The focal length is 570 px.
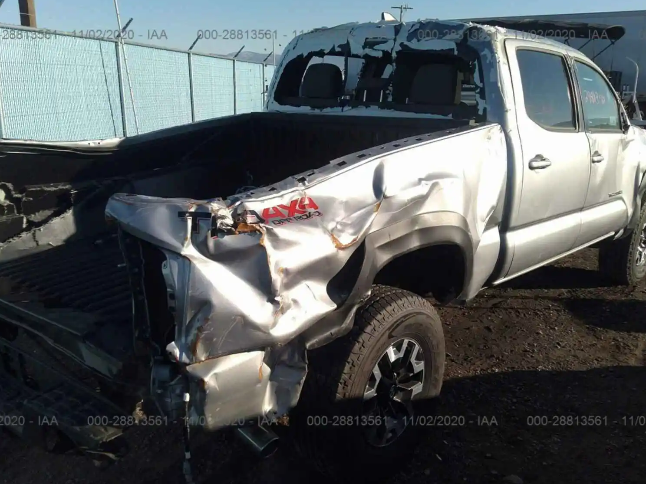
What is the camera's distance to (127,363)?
2040 millimetres

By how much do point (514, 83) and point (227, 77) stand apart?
460 inches

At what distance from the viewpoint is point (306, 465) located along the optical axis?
2.86m

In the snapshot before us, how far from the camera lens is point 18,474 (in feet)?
9.16

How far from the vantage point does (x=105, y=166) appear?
3.74 m

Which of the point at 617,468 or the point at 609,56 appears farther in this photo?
the point at 609,56

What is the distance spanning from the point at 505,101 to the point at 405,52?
867 mm

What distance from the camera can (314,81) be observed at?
4368 mm

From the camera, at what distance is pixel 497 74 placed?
131 inches

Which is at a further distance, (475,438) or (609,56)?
(609,56)

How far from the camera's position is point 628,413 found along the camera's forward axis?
11.2 feet

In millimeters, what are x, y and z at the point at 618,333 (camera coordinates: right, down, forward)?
(2298, 718, 4514)

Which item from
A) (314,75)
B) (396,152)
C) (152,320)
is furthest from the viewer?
(314,75)

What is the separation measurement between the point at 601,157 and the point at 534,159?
1117 millimetres

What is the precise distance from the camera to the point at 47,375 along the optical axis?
98.0 inches

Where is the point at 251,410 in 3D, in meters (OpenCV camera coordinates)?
(-0.27, 0.62, 2.07)

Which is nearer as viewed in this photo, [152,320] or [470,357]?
[152,320]

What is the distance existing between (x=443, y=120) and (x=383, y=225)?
1321 millimetres

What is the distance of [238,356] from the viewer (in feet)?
6.53

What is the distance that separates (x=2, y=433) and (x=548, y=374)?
3426mm

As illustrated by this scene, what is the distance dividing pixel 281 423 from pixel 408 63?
99.9 inches

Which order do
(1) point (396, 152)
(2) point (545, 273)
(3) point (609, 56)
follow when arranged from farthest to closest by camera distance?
(3) point (609, 56) → (2) point (545, 273) → (1) point (396, 152)

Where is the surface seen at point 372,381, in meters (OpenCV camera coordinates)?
(0.23, 0.64, 2.61)
